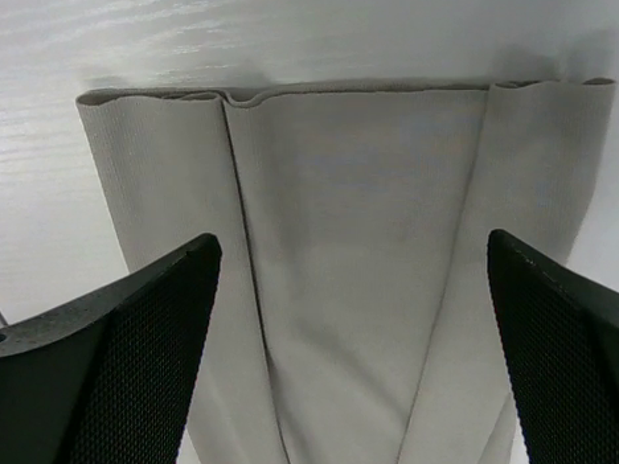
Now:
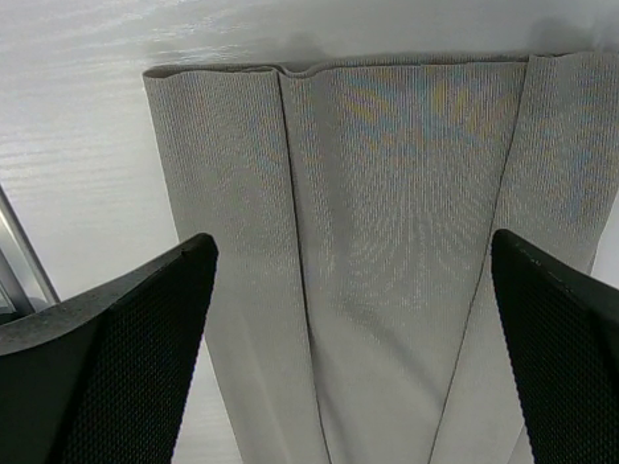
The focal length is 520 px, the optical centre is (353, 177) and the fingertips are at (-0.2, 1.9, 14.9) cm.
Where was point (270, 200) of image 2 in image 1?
[220, 226]
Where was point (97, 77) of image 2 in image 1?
[27, 100]
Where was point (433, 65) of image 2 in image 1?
[388, 92]
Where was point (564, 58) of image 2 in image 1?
[527, 88]
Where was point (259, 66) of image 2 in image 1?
[202, 92]
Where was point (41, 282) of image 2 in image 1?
out of view
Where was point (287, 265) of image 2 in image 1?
[240, 290]
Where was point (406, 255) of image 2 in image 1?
[364, 281]
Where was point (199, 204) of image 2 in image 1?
[146, 229]
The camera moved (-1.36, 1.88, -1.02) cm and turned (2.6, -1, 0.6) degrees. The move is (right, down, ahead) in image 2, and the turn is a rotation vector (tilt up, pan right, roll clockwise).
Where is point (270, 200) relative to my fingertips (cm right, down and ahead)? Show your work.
Same point in image 1: (220, 226)
Lens distortion: small
Without the rotation = (220, 226) rotated by (-2.6, 1, -0.6) degrees = (230, 251)
Shift in y = 251 - 200 = 51 px
Pixels from centre = 251 - 177 = 74 px
Depth = (focal length · move down - pixels from centre · move ahead) / shift = (520 · 1.88 - 74 · (-1.02)) / 51 = (977.6 - (-75.48)) / 51 = 1053.08 / 51 = 20.6 cm
Right of the camera = (x - centre x) · depth / focal length = (270 - 353) · 20.6 / 520 = -3.3 cm
Down from the camera = (y - centre y) · depth / focal length = (200 - 177) · 20.6 / 520 = 0.9 cm
Offset = (right, down, depth) - fingertips = (-3.3, 0.9, 20.6) - (-0.2, 1.9, 14.9) = (-3.1, -1.0, 5.7) cm
Between the fingers? no
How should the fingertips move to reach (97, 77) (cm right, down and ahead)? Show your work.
Same point in image 1: (27, 100)
Lens distortion: small
Without the rotation = (27, 100) rotated by (-2.6, 1, -0.6) degrees = (41, 128)
Shift in x = 41 - 97 = -56 px
Pixels from centre = 41 - 353 = -312 px
Depth = (focal length · move right - pixels from centre · move ahead) / shift = (520 · (-1.36) - (-312) · (-1.02)) / (-56) = (-707.2 - 318.24) / (-56) = -1025.44 / (-56) = 18.3 cm
Right of the camera ≈ -9.2 cm
Down from the camera ≈ -3.6 cm
Offset = (right, down, depth) - fingertips = (-9.2, -3.6, 18.3) - (-0.2, 1.9, 14.9) = (-9.0, -5.5, 3.4) cm
Between the fingers? no
